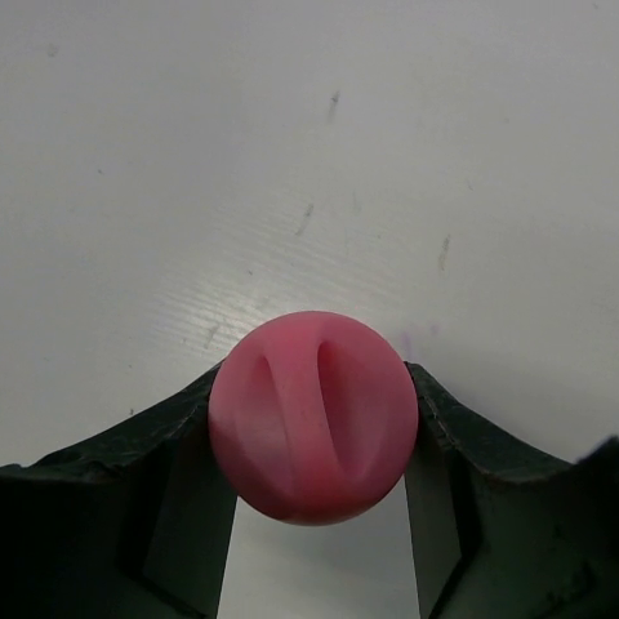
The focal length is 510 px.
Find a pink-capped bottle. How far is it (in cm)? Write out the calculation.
Pixel: (314, 431)
Edges: (237, 493), (387, 343)
Size in pixels = √((387 - 237)² + (493 - 343)²) = 212 px
Actual size ≈ 4.3 cm
Depth = focal length · actual size / size in pixels = 510 · 4.3 / 212 = 10.3 cm
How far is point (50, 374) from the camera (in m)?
0.226
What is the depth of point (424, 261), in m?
0.226
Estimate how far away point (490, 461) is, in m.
0.075
